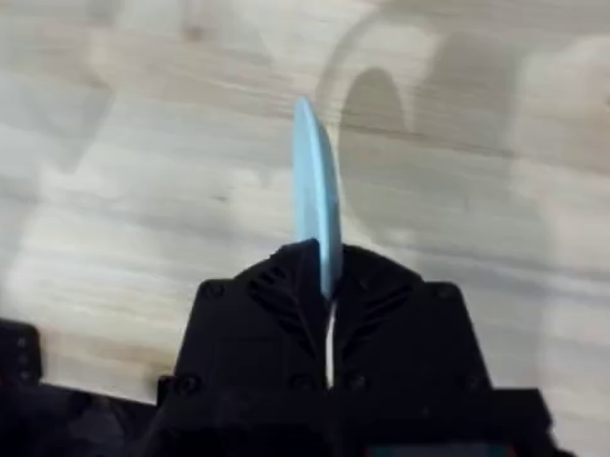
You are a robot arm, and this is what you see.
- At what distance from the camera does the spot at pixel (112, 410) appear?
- ~0.505 m
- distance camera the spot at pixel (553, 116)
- ~0.330 m
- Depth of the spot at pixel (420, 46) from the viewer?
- ~0.328 m
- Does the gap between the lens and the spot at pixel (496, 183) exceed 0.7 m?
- no
